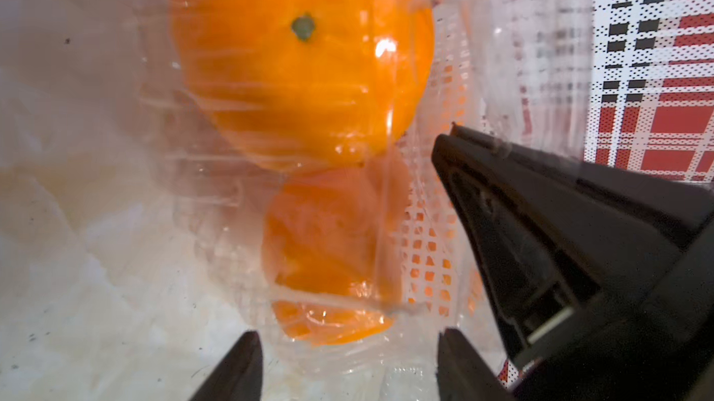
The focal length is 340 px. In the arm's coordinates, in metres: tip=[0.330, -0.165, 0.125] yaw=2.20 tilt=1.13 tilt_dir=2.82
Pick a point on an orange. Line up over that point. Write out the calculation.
Orange: pixel (304, 41)
Where the gripper would land: (132, 290)
Offset right in the image ≈ -0.010 m (measured parallel to the ground, though from here the point appears right of the landing spot)
Offset up in the image ≈ 0.081 m
Image right, in the arm's axes = (cos(yaw), sin(yaw)) = (cos(2.20), sin(2.20)) = (-0.589, 0.808)
Image up, in the arm's axes = (-sin(yaw), cos(yaw)) = (-0.808, -0.589)
Move = offset right * image right + offset up * image up = -0.010 * (-0.589, 0.808) + 0.081 * (-0.808, -0.589) = (-0.060, -0.056) m
Goal = tip + move = (0.330, -0.165) + (-0.060, -0.056) = (0.270, -0.221) m
Length of the move = sqrt((-0.060)^2 + (-0.056)^2) = 0.082 m
Lined up before the move (within 0.02 m)? 0.082 >= 0.02, so no
